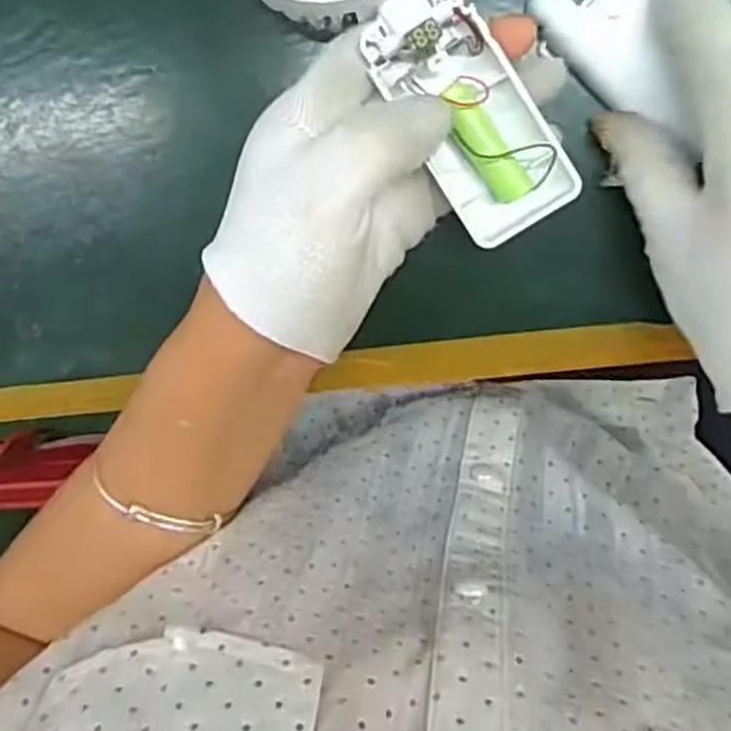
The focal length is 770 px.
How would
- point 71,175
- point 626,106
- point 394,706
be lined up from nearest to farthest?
point 394,706 < point 626,106 < point 71,175

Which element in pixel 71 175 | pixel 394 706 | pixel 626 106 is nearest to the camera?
pixel 394 706

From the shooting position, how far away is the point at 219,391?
0.953 feet

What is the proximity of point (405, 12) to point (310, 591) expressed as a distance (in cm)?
21.8

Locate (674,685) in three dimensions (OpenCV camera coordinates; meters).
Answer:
(0.105, 0.106, 0.296)

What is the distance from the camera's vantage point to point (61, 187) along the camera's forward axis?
0.33 metres

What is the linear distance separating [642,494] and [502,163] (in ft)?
0.70

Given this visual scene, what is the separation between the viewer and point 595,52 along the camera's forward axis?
28.9 centimetres

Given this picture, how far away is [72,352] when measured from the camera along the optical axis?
1.118ft

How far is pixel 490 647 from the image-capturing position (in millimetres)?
286

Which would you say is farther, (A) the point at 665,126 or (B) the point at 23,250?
(B) the point at 23,250

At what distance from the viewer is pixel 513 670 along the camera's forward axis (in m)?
0.28

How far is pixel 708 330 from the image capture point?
275mm

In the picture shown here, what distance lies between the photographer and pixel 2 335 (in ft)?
1.13

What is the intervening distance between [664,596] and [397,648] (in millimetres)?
131

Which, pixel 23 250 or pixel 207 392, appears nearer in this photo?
pixel 207 392

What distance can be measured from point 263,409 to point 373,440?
0.10 metres

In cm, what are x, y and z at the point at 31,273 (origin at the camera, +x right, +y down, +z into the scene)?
(-15.1, -4.3, 33.6)

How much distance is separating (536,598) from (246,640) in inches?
4.93

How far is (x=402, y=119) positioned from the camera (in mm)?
252

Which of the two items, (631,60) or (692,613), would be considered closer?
(631,60)

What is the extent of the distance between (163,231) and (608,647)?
237 mm

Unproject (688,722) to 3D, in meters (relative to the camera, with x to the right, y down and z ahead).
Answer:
(0.103, 0.111, 0.279)
